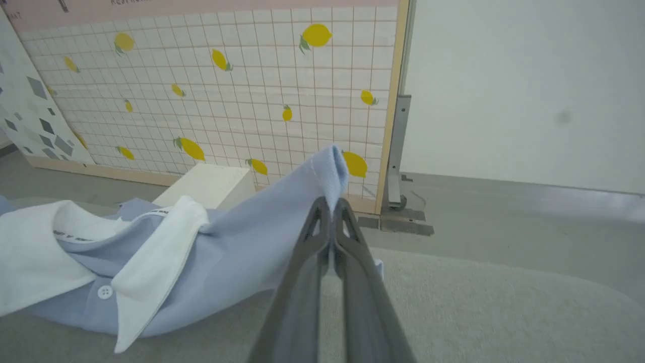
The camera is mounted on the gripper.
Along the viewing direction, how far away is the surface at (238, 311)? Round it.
about 25 cm
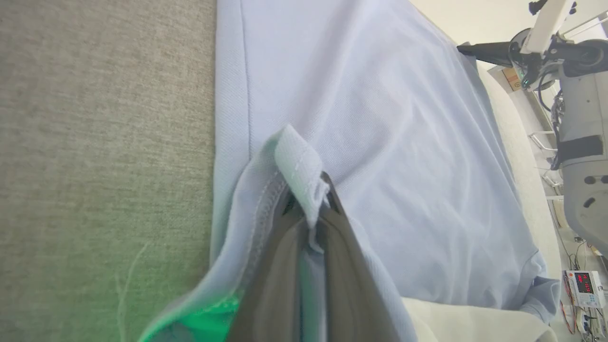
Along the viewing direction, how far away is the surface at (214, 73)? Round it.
about 12 cm
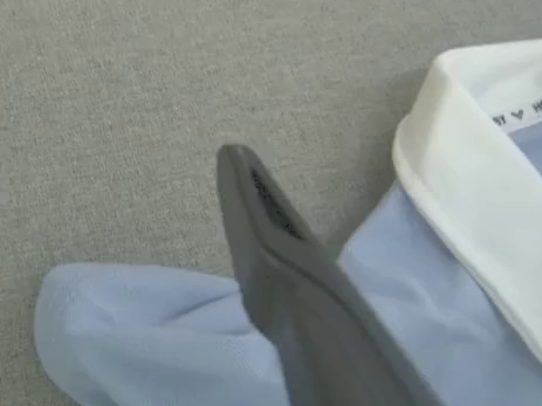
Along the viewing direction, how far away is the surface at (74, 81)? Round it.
about 23 cm
